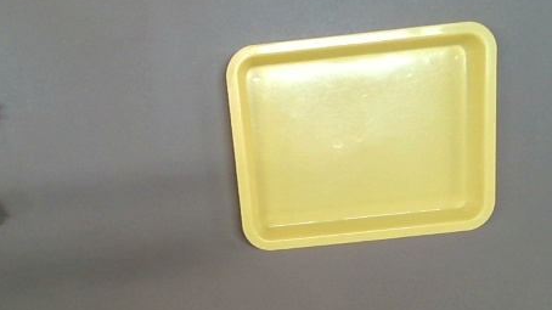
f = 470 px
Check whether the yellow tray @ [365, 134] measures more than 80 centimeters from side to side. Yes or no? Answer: no
